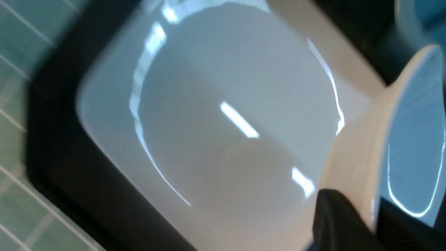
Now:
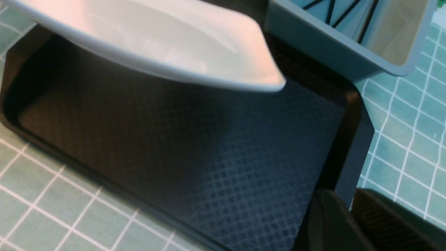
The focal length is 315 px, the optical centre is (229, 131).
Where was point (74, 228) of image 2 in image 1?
out of view
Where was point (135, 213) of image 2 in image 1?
out of view
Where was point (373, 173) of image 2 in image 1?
out of view
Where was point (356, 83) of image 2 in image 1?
out of view
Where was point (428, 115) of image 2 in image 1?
out of view
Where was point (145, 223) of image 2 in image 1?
out of view
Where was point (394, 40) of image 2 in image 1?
out of view
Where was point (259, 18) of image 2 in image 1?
[372, 0]
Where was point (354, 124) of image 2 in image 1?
out of view
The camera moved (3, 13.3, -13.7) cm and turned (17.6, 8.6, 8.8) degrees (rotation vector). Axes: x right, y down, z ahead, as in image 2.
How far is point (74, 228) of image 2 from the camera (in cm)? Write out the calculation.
Same point in image 1: out of view, so can't triangulate
Estimated depth: about 33.1 cm
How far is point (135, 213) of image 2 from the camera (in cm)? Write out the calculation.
Same point in image 1: out of view, so can't triangulate
Estimated depth: about 34.9 cm
